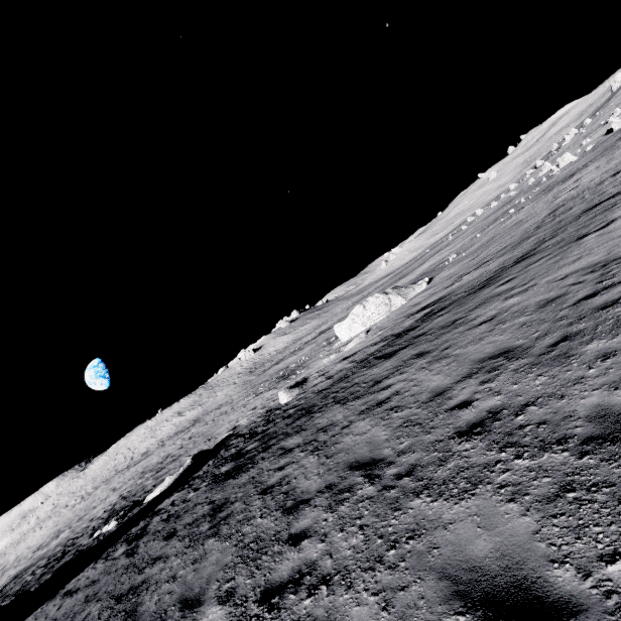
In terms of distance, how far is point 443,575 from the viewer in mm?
3472

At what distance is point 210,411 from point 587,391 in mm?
56779

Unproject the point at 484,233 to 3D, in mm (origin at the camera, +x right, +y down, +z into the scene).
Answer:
(19314, -8483, 35761)

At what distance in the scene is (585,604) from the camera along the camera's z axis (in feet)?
8.30

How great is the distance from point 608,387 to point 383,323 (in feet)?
68.9

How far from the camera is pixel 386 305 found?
2820 centimetres

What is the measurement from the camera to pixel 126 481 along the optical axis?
1706 inches

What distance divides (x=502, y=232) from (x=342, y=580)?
99.7 feet

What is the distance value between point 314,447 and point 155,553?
5492 mm

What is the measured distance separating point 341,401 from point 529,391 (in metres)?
7.65

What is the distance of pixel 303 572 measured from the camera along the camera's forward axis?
4862 millimetres

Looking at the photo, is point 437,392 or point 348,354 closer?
point 437,392

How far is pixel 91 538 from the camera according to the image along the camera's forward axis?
19.3 meters

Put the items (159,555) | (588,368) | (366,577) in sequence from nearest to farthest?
1. (366,577)
2. (588,368)
3. (159,555)

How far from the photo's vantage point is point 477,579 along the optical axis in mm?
3214

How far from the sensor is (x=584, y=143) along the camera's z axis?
47.4 m

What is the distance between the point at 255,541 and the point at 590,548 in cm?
584

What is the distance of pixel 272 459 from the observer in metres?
11.1

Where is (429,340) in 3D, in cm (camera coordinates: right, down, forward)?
(472, 120, 1269)

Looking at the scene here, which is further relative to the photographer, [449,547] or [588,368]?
[588,368]

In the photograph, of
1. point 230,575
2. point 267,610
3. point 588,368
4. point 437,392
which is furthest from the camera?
point 437,392

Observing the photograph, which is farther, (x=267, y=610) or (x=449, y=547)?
(x=267, y=610)

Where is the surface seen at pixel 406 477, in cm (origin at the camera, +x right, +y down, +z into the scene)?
(166, 288, 552)
